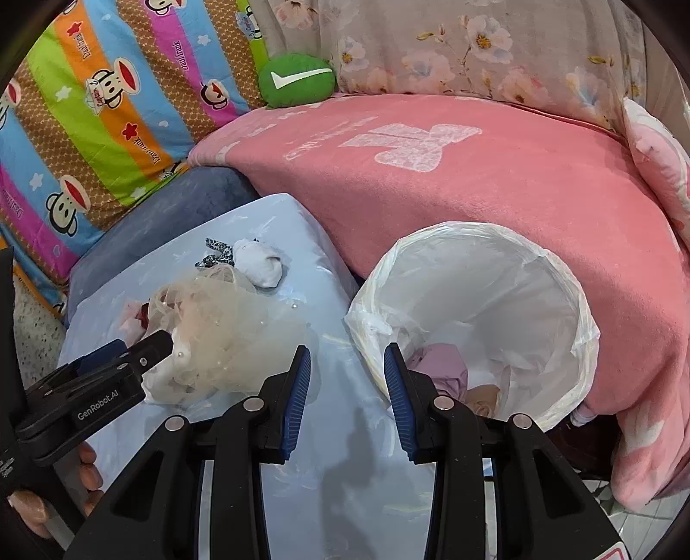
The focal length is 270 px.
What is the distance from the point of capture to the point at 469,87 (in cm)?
65.1

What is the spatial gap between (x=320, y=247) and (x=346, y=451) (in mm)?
265

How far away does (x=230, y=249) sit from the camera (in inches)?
13.31

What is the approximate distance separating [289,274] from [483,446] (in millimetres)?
292

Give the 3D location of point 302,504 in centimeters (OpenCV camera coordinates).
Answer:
(-3.4, 16.6, 15.4)

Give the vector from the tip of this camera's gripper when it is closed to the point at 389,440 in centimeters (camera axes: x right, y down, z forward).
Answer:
(3.1, 7.9, 5.0)

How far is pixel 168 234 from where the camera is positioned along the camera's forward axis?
62.0 cm

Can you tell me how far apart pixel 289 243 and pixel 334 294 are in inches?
4.81

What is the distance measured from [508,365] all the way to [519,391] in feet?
0.197

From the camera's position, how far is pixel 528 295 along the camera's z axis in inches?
11.27

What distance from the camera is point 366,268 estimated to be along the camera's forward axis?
0.510m

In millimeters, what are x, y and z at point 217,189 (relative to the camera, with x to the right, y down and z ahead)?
(-388, -302, 697)

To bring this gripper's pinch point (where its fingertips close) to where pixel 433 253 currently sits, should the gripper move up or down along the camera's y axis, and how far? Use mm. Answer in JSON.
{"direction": "up", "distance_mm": 82}

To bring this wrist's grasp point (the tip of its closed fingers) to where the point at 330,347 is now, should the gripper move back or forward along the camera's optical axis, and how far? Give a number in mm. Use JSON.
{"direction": "forward", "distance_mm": 115}

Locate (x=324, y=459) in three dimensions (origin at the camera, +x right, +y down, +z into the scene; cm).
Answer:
(-1.7, 13.3, 17.8)

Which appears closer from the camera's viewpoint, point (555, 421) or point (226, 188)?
point (555, 421)

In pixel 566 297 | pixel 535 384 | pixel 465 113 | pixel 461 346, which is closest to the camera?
pixel 566 297

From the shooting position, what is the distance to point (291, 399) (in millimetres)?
87

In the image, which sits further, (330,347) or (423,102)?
(423,102)

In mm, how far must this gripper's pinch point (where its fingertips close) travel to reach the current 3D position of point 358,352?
108

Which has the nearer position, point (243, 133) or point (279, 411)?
point (279, 411)

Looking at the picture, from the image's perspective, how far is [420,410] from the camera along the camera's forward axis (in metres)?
0.079

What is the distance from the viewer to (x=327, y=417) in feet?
0.658

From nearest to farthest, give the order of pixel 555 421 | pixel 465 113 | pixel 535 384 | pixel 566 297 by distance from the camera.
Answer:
pixel 555 421 < pixel 566 297 < pixel 535 384 < pixel 465 113

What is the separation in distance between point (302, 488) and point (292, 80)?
52.52 inches

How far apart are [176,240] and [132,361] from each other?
1.459ft

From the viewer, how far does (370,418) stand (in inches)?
7.63
